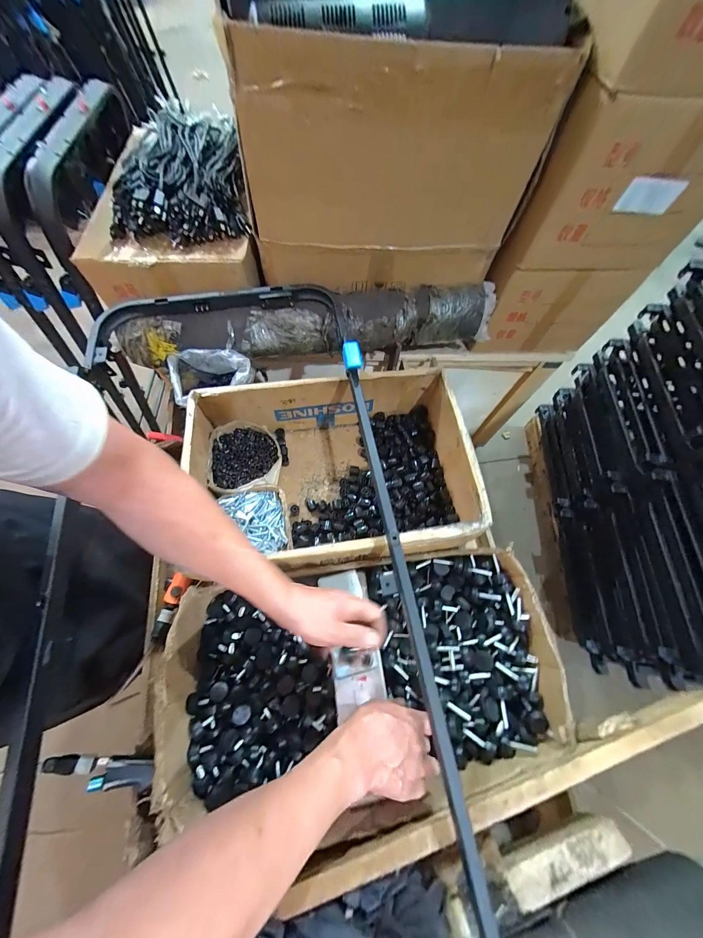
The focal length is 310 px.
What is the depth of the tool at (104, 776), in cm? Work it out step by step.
Opposite edges: (41, 771), (153, 775)
Real size across the view ≈ 17.8 cm
Apparent size = √((153 - 41)² + (775 - 771)²) = 112 px
Depth = focal length · real size / apparent size = 310 · 17.8 / 112 = 49.3 cm
